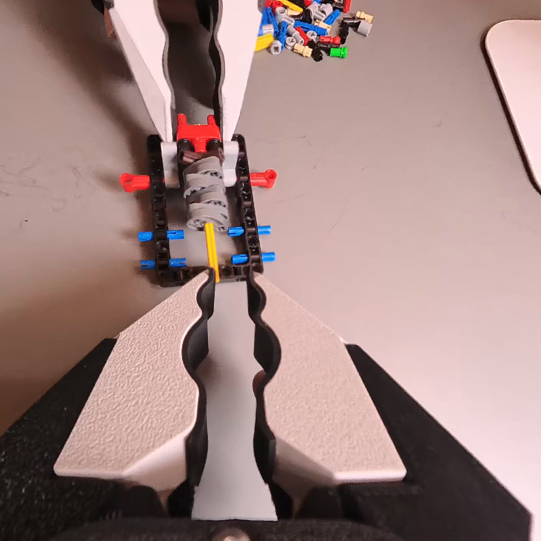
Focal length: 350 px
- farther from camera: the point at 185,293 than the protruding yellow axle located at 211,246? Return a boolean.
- false
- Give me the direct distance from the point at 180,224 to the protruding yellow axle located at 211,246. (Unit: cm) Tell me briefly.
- Around 3.9 cm.
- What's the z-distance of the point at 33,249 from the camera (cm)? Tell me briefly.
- It's 17.9 cm away.
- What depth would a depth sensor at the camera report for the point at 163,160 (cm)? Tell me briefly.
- 18.3 cm or so.
